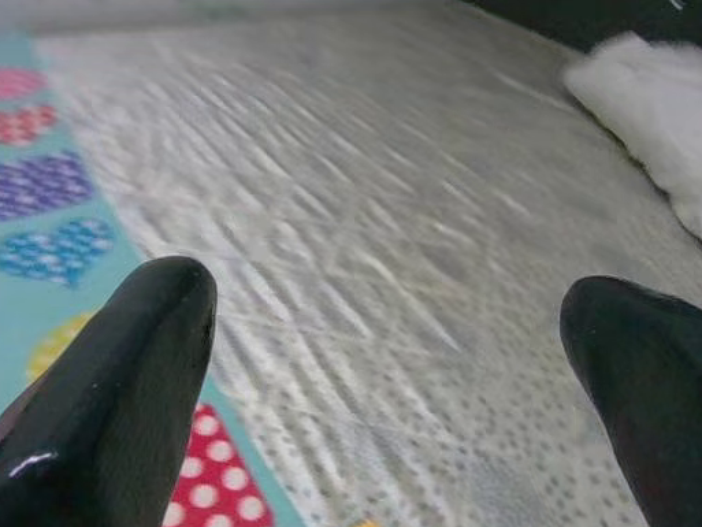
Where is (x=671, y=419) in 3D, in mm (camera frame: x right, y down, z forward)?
(42, 20, 73)

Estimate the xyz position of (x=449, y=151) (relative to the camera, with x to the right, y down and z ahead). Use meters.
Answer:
(0.160, -0.181, 0.907)

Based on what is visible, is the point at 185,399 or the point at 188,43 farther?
the point at 188,43

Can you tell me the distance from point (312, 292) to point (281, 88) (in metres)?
0.55

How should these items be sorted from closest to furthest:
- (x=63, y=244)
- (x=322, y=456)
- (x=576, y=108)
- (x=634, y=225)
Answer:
(x=322, y=456)
(x=63, y=244)
(x=634, y=225)
(x=576, y=108)

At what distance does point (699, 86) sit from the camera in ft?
2.82

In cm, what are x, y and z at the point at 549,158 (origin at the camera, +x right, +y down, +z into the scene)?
(32.9, -17.5, 92.5)

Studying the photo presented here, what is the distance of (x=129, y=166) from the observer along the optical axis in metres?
0.79

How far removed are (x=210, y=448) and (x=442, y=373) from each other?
0.23 m

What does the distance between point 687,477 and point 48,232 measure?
2.350ft

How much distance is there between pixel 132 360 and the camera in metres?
0.07

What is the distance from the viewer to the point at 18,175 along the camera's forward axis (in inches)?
29.13

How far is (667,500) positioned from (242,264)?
598 millimetres

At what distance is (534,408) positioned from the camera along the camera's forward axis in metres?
0.53

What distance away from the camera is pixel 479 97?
1.10 metres

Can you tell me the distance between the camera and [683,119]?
2.724 feet

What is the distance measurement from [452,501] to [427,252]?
1.049 ft

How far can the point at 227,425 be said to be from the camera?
1.594ft

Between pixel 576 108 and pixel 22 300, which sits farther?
pixel 576 108

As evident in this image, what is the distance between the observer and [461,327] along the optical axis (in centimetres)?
60.1

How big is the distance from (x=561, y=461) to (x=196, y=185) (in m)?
0.56

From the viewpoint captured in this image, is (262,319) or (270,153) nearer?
(262,319)

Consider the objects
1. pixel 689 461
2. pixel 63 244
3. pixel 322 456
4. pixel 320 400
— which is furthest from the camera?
pixel 63 244
